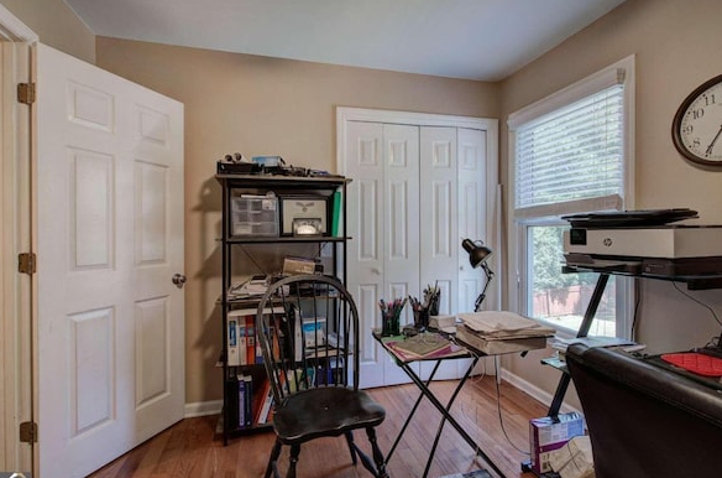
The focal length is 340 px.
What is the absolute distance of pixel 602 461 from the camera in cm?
79

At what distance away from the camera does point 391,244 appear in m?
2.72

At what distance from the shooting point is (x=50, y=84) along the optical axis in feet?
5.03

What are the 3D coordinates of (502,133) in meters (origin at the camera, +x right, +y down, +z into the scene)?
(1.19, -0.89, 2.91)

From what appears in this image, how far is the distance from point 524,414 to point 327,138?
2.37 meters

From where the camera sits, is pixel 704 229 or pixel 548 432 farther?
pixel 548 432

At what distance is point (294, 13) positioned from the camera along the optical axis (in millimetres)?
1946

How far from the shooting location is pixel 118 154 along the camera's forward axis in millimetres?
1806

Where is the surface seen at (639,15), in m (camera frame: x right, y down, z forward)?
(1.48, -1.19, 1.86)

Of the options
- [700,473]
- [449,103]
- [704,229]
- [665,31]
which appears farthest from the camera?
[449,103]

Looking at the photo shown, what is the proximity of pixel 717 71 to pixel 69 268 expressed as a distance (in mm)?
3110

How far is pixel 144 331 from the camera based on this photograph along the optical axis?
6.46 feet

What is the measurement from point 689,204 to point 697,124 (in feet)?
1.20

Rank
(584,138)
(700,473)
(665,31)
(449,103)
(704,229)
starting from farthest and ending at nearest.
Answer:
1. (449,103)
2. (584,138)
3. (665,31)
4. (704,229)
5. (700,473)

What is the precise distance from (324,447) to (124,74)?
2.65m

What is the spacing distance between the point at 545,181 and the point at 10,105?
10.0 feet

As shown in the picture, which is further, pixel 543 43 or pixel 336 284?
pixel 543 43

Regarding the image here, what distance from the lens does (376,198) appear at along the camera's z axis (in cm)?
267

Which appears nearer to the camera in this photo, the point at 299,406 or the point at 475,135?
the point at 299,406

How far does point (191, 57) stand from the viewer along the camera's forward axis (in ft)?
7.50

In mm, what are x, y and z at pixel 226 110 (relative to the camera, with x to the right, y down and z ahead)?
(-939, -896, 2353)

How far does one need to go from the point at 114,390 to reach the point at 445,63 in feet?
9.91

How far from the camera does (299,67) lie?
8.17 feet
